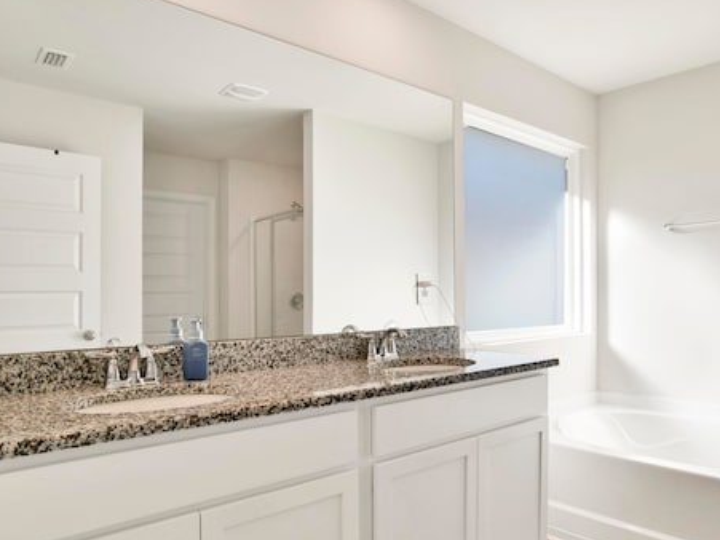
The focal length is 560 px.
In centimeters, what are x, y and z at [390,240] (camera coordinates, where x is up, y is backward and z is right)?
(13, -247, 14)

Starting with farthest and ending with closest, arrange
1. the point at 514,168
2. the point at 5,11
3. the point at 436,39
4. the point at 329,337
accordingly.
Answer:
the point at 514,168 → the point at 436,39 → the point at 329,337 → the point at 5,11

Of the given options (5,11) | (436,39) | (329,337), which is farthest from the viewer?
(436,39)

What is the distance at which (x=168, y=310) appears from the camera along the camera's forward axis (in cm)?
185

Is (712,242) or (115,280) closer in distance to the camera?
(115,280)

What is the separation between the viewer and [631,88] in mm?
3338

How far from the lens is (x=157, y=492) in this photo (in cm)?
121

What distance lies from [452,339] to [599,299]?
144 centimetres

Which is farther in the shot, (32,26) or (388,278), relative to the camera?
(388,278)

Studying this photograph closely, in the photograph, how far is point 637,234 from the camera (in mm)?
3305

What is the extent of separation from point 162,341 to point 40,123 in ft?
2.26

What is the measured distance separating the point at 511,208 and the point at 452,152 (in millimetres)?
789

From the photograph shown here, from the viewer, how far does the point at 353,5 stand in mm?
2297

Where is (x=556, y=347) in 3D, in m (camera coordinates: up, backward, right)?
(-0.46, -3.20, 1.16)

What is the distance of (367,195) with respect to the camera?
239cm

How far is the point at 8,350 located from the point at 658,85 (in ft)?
11.1

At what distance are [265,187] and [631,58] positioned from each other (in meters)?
2.16

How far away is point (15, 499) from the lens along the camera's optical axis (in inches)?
42.0

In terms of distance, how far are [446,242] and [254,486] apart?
1.57m

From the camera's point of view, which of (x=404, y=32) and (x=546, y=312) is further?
(x=546, y=312)

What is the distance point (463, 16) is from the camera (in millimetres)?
2586

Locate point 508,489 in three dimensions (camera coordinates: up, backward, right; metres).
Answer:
(-0.80, -1.97, 0.54)

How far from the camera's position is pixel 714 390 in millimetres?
2925
